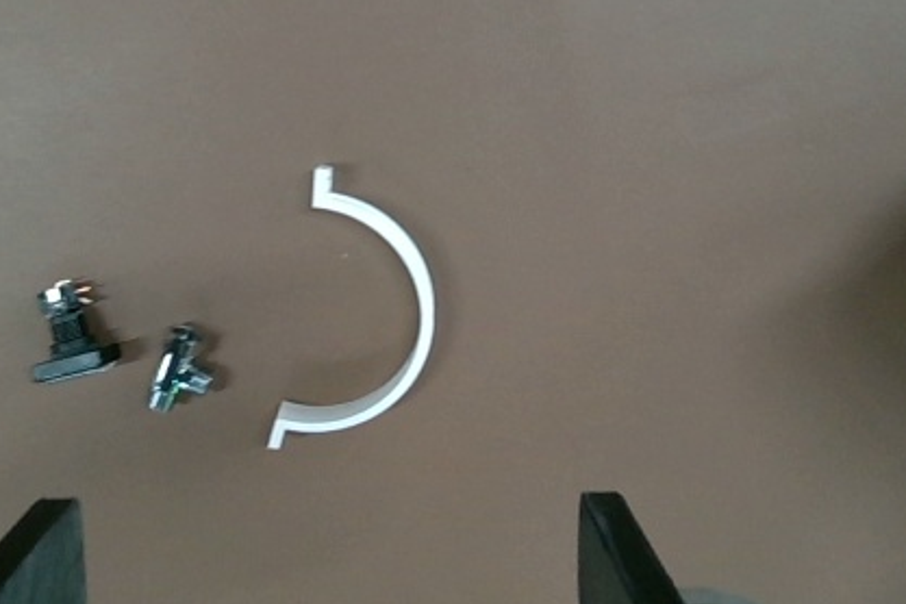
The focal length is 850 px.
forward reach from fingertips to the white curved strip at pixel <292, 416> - 388 mm
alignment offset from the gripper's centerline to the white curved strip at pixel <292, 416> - 55 mm to the left; 119 mm down
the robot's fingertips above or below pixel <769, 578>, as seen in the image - above
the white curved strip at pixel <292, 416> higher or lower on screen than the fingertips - higher
